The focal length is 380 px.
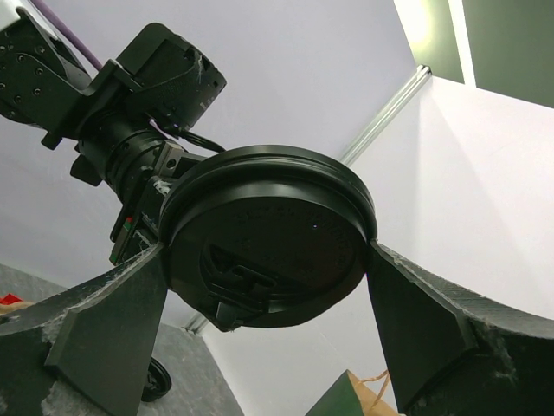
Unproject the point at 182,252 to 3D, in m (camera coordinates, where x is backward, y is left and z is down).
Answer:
(-0.138, 0.035, 0.017)

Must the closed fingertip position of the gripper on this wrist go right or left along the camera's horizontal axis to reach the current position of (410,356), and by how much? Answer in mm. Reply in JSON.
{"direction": "right", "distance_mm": 41}

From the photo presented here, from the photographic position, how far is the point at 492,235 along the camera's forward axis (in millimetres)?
740

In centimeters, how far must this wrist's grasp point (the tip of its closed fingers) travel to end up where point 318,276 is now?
2.3

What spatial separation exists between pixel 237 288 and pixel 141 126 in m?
0.172

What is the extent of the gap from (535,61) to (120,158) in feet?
9.090

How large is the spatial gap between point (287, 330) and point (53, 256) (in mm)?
525

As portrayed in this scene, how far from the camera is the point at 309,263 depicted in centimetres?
14.6

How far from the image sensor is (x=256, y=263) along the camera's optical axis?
146 mm

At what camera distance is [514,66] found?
2.402 meters

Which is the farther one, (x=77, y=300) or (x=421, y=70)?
(x=421, y=70)

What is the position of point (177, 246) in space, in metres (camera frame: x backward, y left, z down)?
(-0.137, 0.037, 0.014)

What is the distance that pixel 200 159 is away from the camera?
229 millimetres

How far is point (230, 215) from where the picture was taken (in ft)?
0.420

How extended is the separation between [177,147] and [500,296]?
69.0cm

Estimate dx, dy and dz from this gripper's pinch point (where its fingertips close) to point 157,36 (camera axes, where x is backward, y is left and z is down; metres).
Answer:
(-0.124, 0.084, -0.144)

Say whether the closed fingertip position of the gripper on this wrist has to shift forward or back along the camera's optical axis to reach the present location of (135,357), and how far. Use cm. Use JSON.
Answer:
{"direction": "back", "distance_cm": 4.0}

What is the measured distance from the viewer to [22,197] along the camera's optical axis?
64.4cm

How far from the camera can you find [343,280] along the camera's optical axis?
151 millimetres

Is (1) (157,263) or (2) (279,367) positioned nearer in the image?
(1) (157,263)

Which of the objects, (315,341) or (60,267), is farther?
(315,341)

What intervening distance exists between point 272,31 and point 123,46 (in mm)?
290

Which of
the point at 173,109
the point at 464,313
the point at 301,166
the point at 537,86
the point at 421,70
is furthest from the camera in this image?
the point at 537,86

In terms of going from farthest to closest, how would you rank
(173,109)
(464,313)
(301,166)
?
(173,109) → (301,166) → (464,313)

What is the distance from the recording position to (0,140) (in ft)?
1.925

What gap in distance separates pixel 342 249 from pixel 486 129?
2.855 ft

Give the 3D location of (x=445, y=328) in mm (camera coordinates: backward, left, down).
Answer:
(-82, -37, 26)
